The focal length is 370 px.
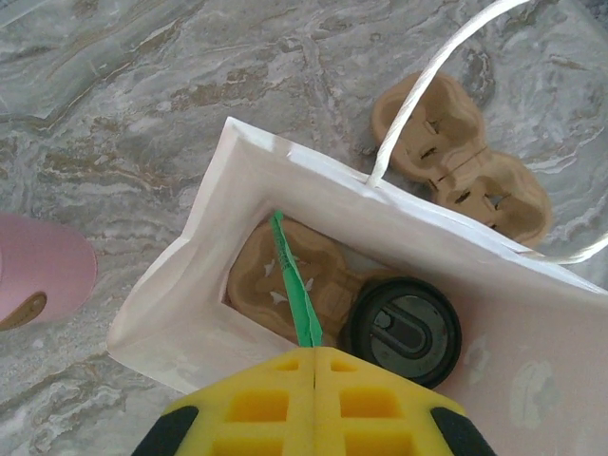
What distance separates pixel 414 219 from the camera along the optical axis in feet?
0.556

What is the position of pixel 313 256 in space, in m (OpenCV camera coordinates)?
(0.005, 0.028, 0.384)

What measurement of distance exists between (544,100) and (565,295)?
376mm

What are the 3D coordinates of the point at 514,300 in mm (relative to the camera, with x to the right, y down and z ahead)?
(130, 45, 233)

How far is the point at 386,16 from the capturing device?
46.0 cm

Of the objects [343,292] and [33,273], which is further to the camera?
[343,292]

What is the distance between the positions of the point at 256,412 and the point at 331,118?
1.328 ft

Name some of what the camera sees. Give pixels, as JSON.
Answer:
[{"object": "green stick", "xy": [290, 275]}, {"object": "open bag", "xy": [194, 294]}]

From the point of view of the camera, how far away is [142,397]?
388 millimetres

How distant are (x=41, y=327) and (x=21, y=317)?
0.311ft

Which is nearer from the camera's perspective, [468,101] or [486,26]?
[468,101]

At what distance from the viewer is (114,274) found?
40.4 centimetres

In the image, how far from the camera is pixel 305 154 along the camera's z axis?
0.164m

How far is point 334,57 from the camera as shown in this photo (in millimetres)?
450

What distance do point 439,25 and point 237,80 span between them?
26.0cm

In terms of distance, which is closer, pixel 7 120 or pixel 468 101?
pixel 468 101

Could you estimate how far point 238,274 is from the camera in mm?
369

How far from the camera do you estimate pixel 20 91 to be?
42.8cm
